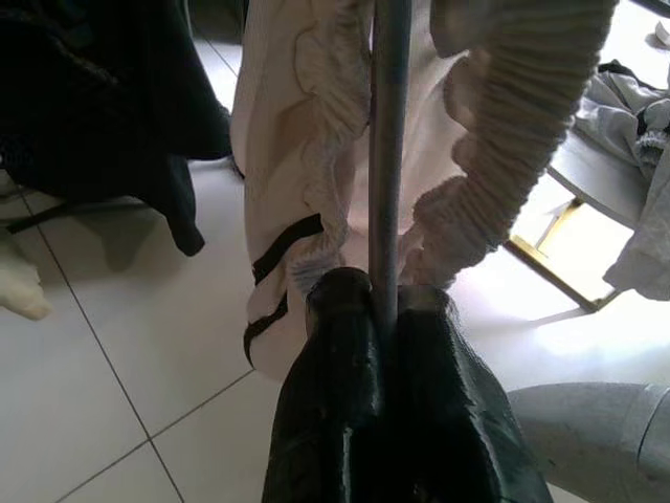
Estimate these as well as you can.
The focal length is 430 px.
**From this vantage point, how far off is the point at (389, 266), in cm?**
8 cm.

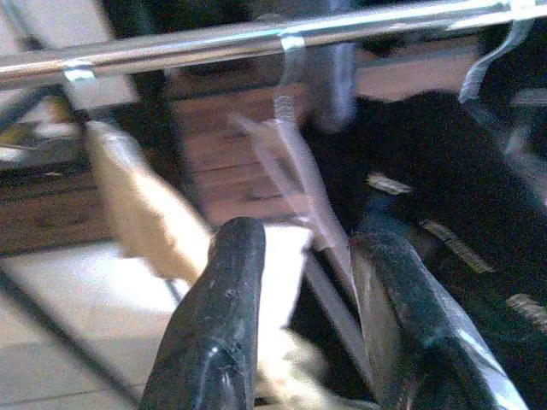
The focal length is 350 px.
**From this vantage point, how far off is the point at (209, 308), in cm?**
6 cm.

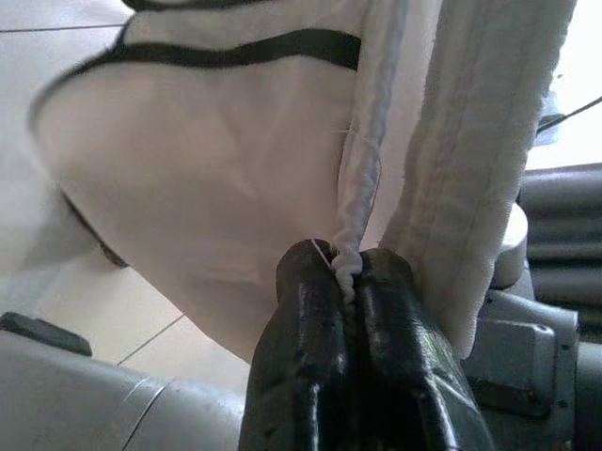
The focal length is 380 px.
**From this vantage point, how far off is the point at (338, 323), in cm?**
7 cm.

